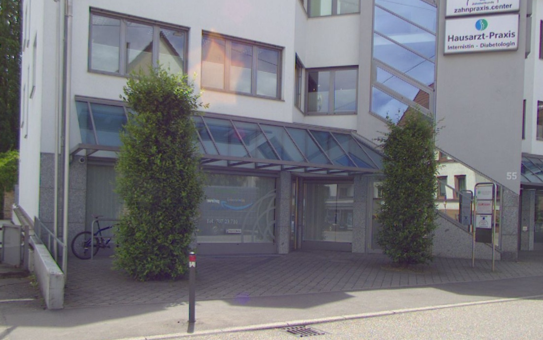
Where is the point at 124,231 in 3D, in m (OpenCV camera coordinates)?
(-2.84, 1.13, 9.14)

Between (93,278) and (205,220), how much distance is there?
18.5 feet

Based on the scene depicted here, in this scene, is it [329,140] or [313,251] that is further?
[329,140]

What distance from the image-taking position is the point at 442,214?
15219 mm

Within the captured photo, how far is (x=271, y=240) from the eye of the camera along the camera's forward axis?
14.7m

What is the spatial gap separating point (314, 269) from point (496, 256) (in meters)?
6.56

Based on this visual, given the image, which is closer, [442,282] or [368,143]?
[442,282]

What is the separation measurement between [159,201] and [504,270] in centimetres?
893

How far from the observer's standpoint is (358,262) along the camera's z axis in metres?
12.5

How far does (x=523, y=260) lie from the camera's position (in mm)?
14240

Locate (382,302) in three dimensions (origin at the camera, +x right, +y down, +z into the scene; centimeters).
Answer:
(182, 209, 799)

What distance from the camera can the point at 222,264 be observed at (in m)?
11.0

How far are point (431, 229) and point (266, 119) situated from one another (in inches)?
239

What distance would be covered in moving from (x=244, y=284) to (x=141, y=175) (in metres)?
2.74

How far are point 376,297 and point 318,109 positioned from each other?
31.9 feet

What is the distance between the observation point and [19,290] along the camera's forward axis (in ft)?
24.1

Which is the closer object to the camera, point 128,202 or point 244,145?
point 128,202

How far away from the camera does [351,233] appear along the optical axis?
1591 cm

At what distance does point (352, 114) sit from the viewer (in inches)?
651

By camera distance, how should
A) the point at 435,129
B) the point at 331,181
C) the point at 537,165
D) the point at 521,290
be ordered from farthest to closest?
the point at 537,165 → the point at 331,181 → the point at 435,129 → the point at 521,290

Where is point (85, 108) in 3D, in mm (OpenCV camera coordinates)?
(-4461, -1409, 11523)

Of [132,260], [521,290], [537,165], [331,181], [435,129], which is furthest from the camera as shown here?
[537,165]

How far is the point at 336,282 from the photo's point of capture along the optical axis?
966 cm
